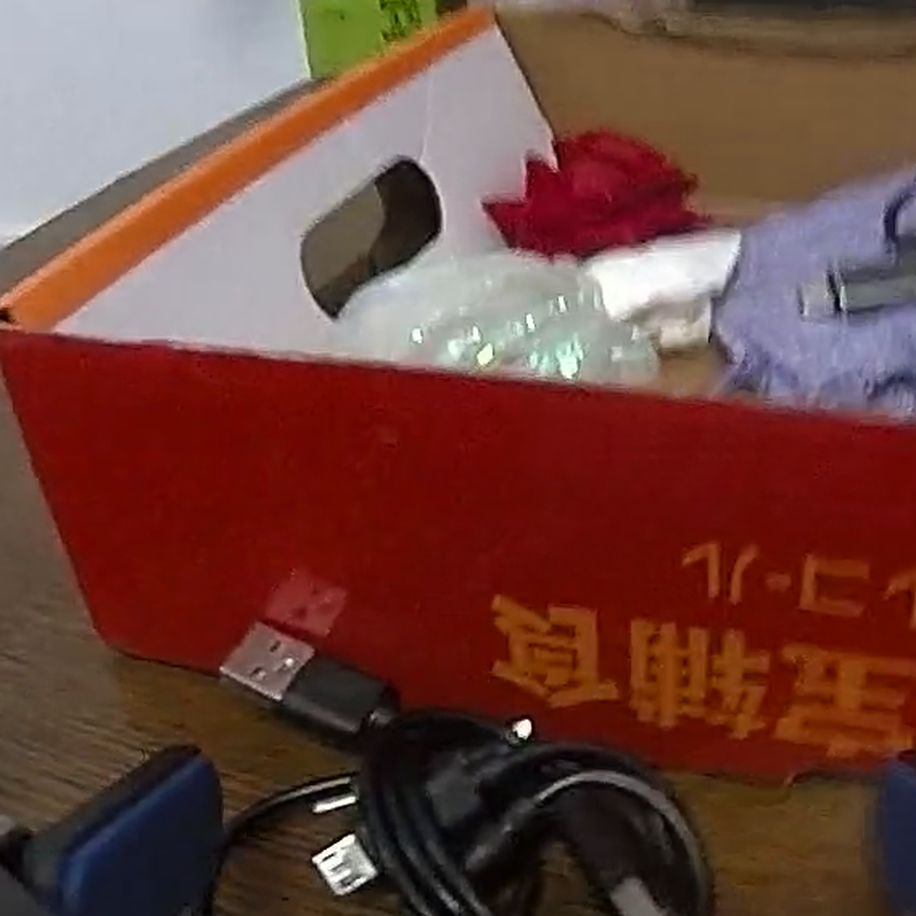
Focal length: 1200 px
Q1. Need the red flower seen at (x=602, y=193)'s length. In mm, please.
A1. 55

